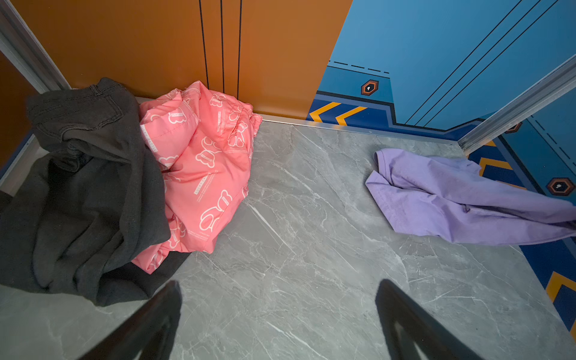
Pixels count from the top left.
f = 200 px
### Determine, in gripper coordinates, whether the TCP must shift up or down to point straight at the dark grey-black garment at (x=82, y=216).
down

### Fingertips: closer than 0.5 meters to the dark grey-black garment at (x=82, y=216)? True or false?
true

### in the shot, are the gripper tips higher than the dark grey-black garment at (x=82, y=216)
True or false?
false

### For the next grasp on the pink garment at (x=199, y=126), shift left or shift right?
left

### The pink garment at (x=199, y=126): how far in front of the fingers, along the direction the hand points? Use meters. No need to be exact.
0.32 meters

